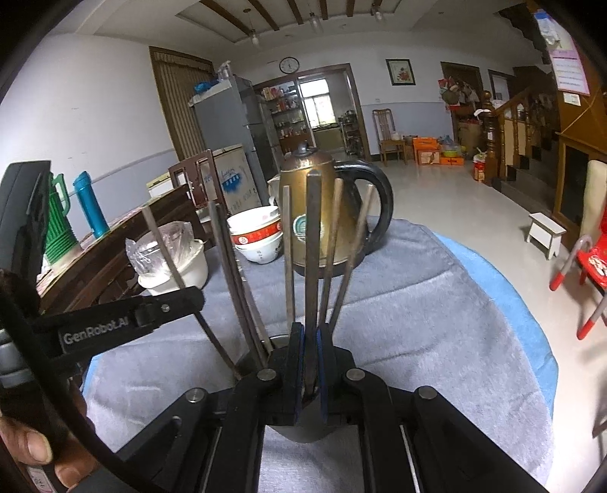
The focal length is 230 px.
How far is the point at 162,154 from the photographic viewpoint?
1807 mm

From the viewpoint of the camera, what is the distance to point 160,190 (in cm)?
148.4

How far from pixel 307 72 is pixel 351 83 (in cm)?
83.5

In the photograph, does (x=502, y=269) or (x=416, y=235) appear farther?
(x=502, y=269)

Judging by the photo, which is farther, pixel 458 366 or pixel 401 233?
pixel 401 233

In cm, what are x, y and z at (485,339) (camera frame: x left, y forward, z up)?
(-23.2, 22.6, -9.3)

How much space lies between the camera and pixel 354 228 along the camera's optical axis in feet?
1.29

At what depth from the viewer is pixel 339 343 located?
0.992 ft

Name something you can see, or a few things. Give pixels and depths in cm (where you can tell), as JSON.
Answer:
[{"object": "glossy pale floor", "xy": [474, 197], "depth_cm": 194.2}, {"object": "round clock", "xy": [290, 65]}, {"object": "beamed ceiling", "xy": [288, 19]}, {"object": "doorway", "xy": [326, 110], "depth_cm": 385.7}]

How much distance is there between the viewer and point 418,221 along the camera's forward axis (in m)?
1.76

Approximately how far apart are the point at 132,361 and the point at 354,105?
4.68m

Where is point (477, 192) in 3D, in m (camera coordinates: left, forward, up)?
(-1.929, 2.031, 0.853)

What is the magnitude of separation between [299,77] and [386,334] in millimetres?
4693

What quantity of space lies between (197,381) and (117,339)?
271 millimetres

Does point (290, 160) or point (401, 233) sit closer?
point (290, 160)

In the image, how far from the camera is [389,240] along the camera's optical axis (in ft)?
1.58

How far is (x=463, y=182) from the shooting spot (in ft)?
7.78

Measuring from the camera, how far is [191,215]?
866mm
